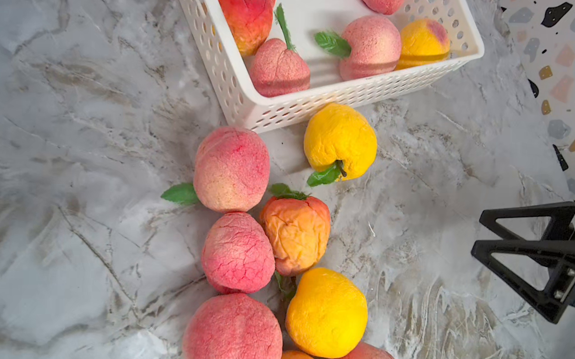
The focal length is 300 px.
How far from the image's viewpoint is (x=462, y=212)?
43.6cm

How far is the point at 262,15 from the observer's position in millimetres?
292

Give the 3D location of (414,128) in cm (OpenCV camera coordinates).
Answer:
(17.5, -6.3, 43.8)

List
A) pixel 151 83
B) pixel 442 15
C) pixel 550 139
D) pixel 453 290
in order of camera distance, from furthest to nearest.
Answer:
pixel 550 139
pixel 442 15
pixel 453 290
pixel 151 83

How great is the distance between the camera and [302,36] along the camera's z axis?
388mm

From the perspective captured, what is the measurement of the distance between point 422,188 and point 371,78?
18.3 centimetres

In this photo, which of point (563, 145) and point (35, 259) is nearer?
point (35, 259)

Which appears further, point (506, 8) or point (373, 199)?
point (506, 8)

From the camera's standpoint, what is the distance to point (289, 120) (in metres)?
0.32

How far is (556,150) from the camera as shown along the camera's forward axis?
641 millimetres

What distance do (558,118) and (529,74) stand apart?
0.10 metres

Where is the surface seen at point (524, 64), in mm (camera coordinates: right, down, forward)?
(481, -214, 668)

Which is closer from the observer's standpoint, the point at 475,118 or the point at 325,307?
the point at 325,307

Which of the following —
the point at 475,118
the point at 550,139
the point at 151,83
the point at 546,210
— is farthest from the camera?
the point at 550,139

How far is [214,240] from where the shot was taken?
8.74 inches

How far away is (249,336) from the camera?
19.8 cm

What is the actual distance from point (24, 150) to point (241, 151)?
16.5 centimetres

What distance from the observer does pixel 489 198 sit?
47.3cm

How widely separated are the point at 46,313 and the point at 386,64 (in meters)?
0.38

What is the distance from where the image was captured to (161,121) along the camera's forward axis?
0.927 ft

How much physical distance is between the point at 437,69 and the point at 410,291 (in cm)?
24.4

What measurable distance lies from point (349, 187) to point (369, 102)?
11.5cm

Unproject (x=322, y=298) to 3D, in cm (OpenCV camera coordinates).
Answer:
(2.7, 8.9, 23.3)
